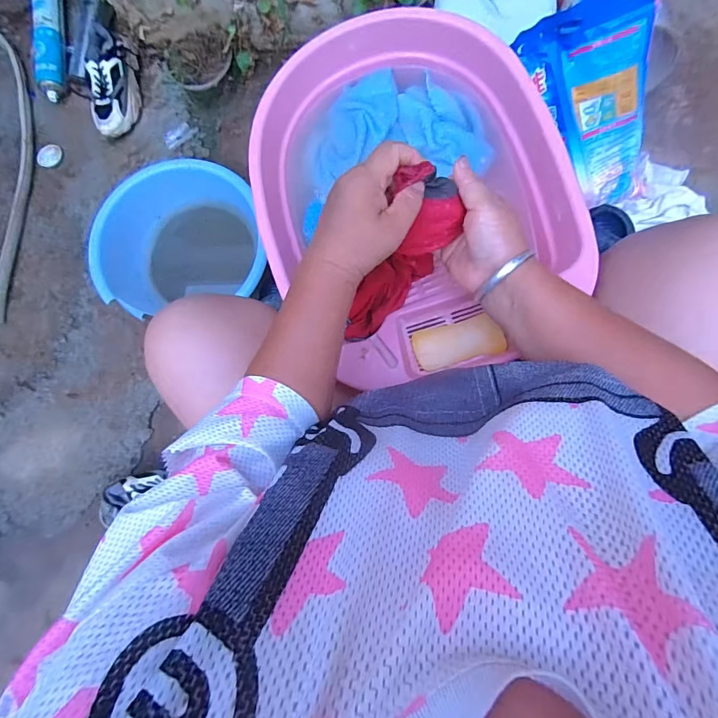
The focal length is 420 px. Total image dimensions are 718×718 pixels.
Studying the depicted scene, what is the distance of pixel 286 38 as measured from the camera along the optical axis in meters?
0.858

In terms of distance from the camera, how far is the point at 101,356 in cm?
95.8

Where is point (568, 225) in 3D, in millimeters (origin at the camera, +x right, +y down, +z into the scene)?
(233, -150, 457)

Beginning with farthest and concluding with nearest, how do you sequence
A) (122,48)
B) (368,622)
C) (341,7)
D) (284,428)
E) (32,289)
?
(32,289), (122,48), (341,7), (284,428), (368,622)

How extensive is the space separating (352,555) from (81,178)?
3.794 ft

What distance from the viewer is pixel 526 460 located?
0.228 meters

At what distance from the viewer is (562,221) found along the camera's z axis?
0.466m

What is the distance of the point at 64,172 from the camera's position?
3.239ft

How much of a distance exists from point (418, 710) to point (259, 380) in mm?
212

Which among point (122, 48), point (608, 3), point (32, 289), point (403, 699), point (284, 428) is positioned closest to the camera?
point (403, 699)

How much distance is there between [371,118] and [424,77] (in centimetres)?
9.2

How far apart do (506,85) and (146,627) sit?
60.0 cm

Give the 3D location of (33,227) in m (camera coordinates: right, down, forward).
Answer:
(-0.801, -0.327, 1.015)

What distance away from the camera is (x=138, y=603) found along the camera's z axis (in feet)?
0.665

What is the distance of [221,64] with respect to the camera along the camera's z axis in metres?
0.923

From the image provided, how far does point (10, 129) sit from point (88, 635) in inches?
50.03

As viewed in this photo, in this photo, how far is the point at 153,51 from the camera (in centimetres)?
96.2

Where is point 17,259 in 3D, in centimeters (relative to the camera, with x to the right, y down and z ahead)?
(-82.8, -24.3, 100.2)

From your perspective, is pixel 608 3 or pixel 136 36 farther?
pixel 136 36

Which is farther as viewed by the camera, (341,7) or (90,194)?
(90,194)

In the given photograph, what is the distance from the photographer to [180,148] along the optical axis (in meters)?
0.964

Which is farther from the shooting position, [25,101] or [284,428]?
[25,101]

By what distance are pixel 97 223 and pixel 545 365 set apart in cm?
87.2
